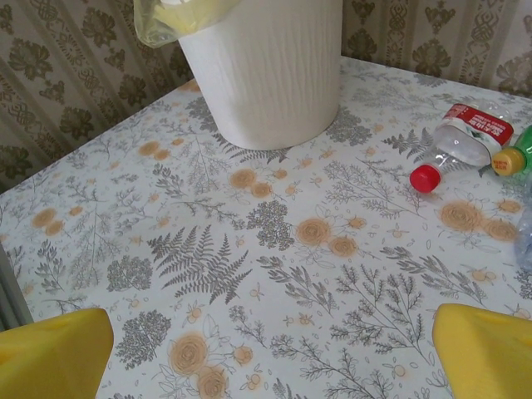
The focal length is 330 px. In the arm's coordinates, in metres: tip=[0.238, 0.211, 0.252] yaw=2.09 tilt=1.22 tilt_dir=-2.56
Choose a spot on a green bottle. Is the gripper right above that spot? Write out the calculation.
Green bottle: at (514, 160)
Going straight down, the gripper lands: below the picture
Error right in the picture ≈ 0.250 m
Error up in the picture ≈ 0.244 m
Picture right, in the arm's axes = (cos(yaw), sin(yaw)) = (cos(2.09), sin(2.09)) = (-0.496, 0.868)
Picture up, in the arm's axes = (-sin(yaw), cos(yaw)) = (-0.868, -0.496)
Move = error right × picture right + error up × picture up = 0.250 × (-0.496, 0.868) + 0.244 × (-0.868, -0.496) = (-0.336, 0.096) m
Goal = tip + move = (0.238, 0.211) + (-0.336, 0.096) = (-0.098, 0.307) m
Length of the move = √((-0.336)² + 0.096²) = 0.349 m
Lined up (within 0.02 m)? 0.349 ≥ 0.02, so no
